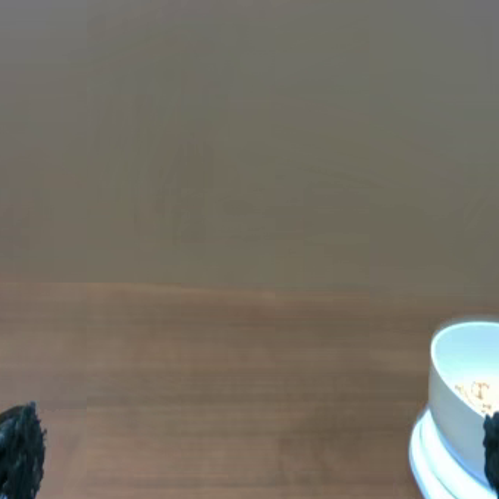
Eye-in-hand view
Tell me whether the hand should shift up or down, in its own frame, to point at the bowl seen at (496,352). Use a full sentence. In the end effector's frame, the vertical direction toward the bowl seen at (496,352) is down.
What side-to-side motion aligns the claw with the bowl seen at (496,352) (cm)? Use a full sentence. Compared with the fingertips, the bowl seen at (496,352) sits off to the side by 19.5 cm to the right.
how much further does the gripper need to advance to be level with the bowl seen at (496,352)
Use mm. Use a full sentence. For the fingertips to be even with the bowl seen at (496,352), the arm must advance 274 mm.
